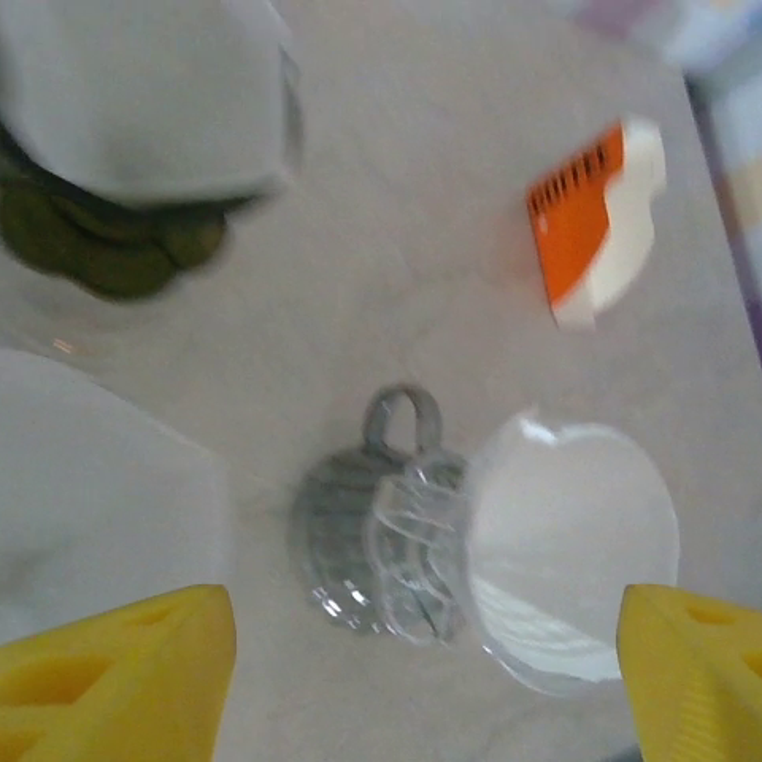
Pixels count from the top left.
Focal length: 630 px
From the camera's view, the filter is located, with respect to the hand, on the right.
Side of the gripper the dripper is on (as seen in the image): left
